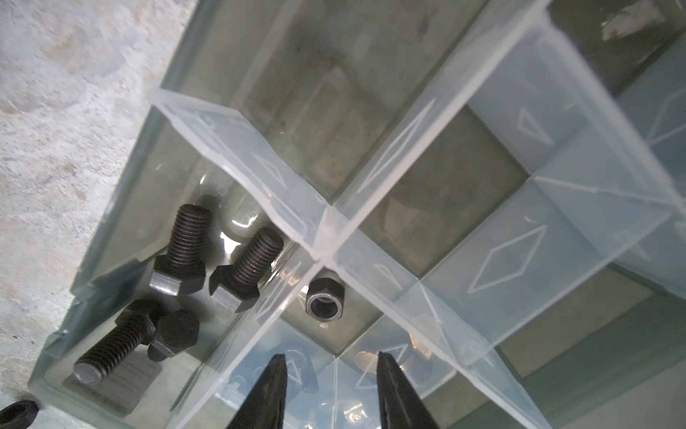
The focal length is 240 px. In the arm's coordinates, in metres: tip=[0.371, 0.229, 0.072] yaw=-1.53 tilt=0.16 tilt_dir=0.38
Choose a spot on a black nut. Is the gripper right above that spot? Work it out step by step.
Black nut: pixel (325, 298)
Where the gripper would land: (333, 302)
Error right in the picture ≈ -0.005 m
Error up in the picture ≈ -0.003 m
Picture right, in the arm's axes = (cos(yaw), sin(yaw)) = (cos(-1.53), sin(-1.53)) = (0.041, -0.999)
Picture up, in the arm's axes = (-sin(yaw), cos(yaw)) = (0.999, 0.041)
Move = error right * picture right + error up * picture up = -0.005 * (0.041, -0.999) + (-0.003) * (0.999, 0.041) = (-0.003, 0.005) m
Target = tip + move = (0.371, 0.229) + (-0.003, 0.005) = (0.368, 0.234) m
Length of the move = sqrt((-0.003)^2 + 0.005^2) = 0.006 m
Lined up (within 0.02 m)? 0.006 < 0.02, so yes
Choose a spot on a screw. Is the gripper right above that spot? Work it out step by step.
Screw: pixel (137, 319)
Where the gripper would land: (333, 302)
Error right in the picture ≈ -0.118 m
Error up in the picture ≈ -0.015 m
Picture right, in the arm's axes = (cos(yaw), sin(yaw)) = (cos(-1.53), sin(-1.53)) = (0.041, -0.999)
Picture up, in the arm's axes = (-sin(yaw), cos(yaw)) = (0.999, 0.041)
Move = error right * picture right + error up * picture up = -0.118 * (0.041, -0.999) + (-0.015) * (0.999, 0.041) = (-0.020, 0.117) m
Target = tip + move = (0.371, 0.229) + (-0.020, 0.117) = (0.351, 0.346) m
Length of the move = sqrt((-0.020)^2 + 0.117^2) = 0.119 m
Lined up (within 0.02 m)? 0.119 >= 0.02, so no
